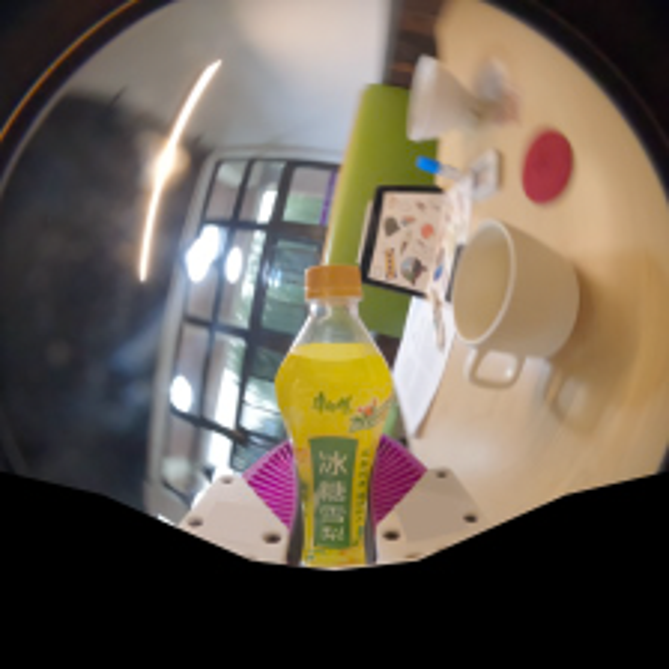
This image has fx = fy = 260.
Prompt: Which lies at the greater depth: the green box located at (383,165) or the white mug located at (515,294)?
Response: the green box

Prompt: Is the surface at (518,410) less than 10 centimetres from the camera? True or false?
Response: false

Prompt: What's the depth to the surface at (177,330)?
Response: 302.8 centimetres

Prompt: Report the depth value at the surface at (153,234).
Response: 244.1 centimetres

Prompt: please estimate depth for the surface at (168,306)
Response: 298.2 centimetres

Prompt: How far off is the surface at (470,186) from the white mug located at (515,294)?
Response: 32.4 centimetres

